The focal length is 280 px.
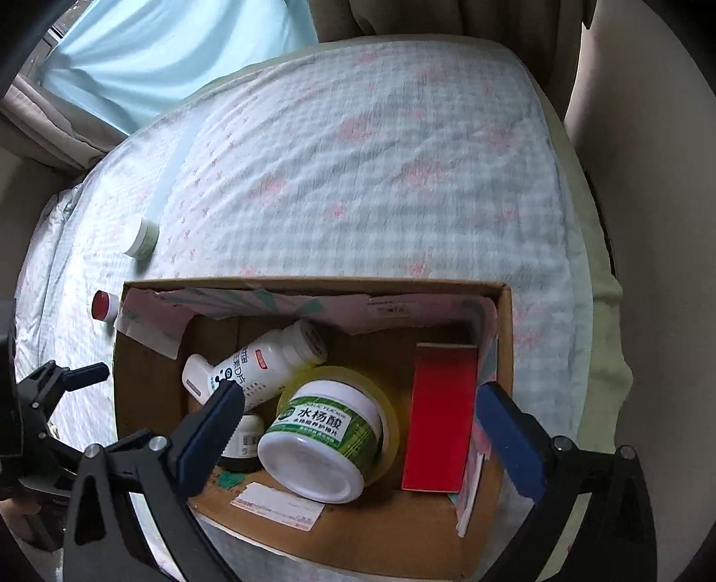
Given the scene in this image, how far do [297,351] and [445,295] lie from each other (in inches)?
4.55

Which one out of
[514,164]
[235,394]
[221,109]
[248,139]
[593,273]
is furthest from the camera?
[221,109]

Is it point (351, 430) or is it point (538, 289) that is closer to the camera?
point (351, 430)

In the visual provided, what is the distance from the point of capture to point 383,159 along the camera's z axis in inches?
10.16

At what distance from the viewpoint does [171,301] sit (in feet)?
0.735

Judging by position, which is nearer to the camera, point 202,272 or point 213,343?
point 213,343

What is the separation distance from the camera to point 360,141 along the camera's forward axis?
271 mm

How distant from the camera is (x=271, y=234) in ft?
0.893

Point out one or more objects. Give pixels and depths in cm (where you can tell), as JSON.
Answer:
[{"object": "light blue curtain", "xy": [170, 54]}, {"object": "white vitamin bottle", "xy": [264, 361], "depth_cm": 19.4}, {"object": "white-lidded green jar", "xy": [142, 237], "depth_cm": 31.3}, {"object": "red carton", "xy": [441, 412], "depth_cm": 16.0}, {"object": "open cardboard box", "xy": [148, 385], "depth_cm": 21.4}, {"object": "small red-capped jar", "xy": [105, 305]}]

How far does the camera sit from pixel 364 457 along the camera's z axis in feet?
0.454

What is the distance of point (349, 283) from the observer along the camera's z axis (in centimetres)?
13.3

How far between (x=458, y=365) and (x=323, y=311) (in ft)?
0.304

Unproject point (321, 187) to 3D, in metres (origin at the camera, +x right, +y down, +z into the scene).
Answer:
(-0.039, -0.124, 0.269)

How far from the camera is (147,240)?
1.061 feet

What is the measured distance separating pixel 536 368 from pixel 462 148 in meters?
0.225

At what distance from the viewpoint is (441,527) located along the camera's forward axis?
5.14 inches

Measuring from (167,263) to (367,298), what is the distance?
1.092 ft

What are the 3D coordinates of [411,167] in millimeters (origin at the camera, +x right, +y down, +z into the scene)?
(53, -139, 248)
